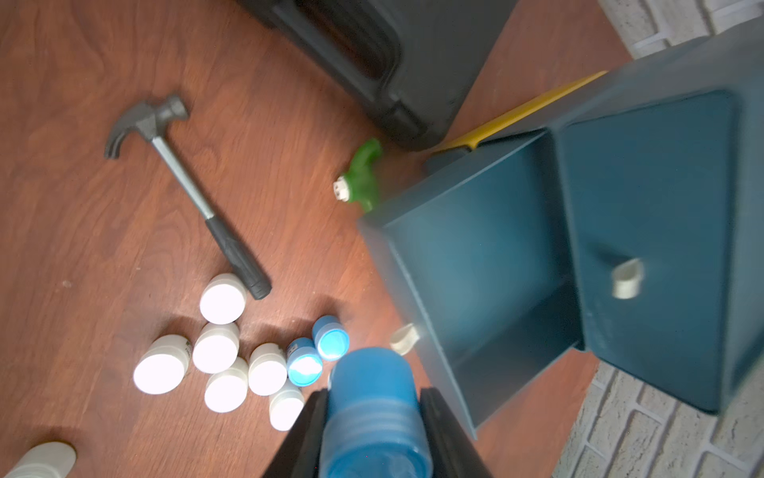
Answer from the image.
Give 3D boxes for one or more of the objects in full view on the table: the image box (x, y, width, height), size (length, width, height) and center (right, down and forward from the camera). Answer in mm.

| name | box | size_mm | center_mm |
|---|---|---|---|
| claw hammer | [105, 95, 166, 205] | [167, 62, 18] | [-158, -17, 226] |
| white bottle | [133, 335, 59, 59] | [34, 33, 36] | [-185, 97, 225] |
| white bottle | [200, 273, 47, 51] | [37, 32, 35] | [-140, 46, 236] |
| white bottle | [192, 323, 48, 51] | [35, 32, 36] | [-148, 87, 239] |
| white bottle | [249, 343, 38, 53] | [36, 31, 35] | [-113, 117, 260] |

